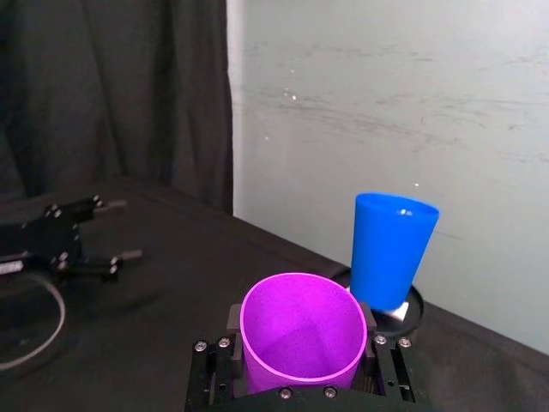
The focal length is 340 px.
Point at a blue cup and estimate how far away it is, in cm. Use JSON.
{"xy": [390, 250], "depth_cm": 24.1}
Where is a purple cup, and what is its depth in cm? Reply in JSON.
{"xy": [301, 336], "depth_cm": 17.4}
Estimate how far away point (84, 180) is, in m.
0.759
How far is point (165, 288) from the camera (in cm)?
44.0
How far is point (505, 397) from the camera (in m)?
0.308
